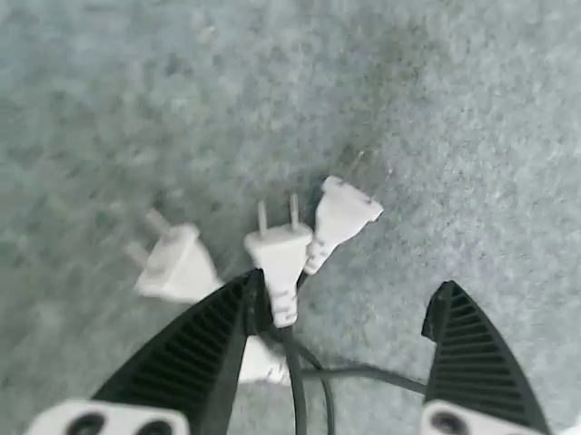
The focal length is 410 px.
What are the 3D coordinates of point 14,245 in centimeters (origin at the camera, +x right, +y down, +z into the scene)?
(-8.8, 0.8, 12.6)

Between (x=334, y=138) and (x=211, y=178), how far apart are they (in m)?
0.051

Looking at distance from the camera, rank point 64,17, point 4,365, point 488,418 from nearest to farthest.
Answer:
point 488,418 → point 64,17 → point 4,365

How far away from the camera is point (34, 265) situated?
0.428ft

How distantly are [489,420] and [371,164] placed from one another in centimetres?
11.6

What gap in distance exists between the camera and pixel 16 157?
119mm

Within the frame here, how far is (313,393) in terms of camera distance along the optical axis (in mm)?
204

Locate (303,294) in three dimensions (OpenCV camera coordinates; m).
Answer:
(0.002, 0.034, 0.180)

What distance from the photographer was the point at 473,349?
9.5 centimetres

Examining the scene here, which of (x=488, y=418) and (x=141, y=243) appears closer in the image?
(x=488, y=418)

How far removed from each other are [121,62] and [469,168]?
0.157 metres

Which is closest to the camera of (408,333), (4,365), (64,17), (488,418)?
(488,418)

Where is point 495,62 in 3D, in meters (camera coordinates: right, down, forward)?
(0.087, -0.069, 0.183)

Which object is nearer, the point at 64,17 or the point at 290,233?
the point at 64,17

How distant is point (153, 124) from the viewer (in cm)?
13.1

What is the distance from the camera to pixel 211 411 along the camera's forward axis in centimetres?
8.5

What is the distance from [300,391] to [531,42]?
196mm

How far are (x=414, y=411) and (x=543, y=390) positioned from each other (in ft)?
0.431

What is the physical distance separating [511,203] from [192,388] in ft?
0.643

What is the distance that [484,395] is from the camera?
82 mm

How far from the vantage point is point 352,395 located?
0.712ft

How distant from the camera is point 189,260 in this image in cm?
14.6
